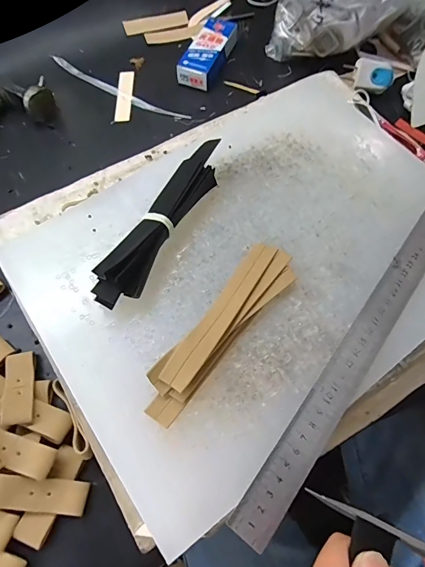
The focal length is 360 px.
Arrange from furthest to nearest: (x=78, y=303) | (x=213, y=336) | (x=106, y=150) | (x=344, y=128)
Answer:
(x=106, y=150) → (x=344, y=128) → (x=78, y=303) → (x=213, y=336)

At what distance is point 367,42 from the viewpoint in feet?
1.574

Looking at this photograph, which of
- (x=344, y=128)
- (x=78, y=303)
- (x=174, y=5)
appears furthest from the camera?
(x=174, y=5)

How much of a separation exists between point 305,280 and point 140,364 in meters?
0.142

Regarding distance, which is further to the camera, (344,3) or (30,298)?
(344,3)

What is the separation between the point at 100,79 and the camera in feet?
1.457

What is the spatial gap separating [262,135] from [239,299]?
0.181 m

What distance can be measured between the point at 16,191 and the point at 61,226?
11.8cm

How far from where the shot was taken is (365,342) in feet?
0.864

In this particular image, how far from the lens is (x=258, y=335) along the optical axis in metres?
0.266

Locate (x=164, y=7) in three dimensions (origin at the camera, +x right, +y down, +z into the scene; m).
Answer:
(-0.066, -0.381, 0.499)

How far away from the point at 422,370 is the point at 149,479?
218 millimetres

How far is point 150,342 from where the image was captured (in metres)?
0.264

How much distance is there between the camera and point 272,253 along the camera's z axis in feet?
0.930

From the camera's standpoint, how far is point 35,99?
0.399 metres

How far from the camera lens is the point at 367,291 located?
28.2 centimetres

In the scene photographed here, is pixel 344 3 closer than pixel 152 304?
No

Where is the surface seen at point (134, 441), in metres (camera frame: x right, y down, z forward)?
(-0.050, 0.102, 0.234)

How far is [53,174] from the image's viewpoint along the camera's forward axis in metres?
0.388

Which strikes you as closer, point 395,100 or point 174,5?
point 395,100

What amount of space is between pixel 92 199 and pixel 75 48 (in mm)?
276

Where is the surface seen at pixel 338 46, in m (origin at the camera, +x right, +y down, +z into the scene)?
(0.151, -0.285, 0.434)
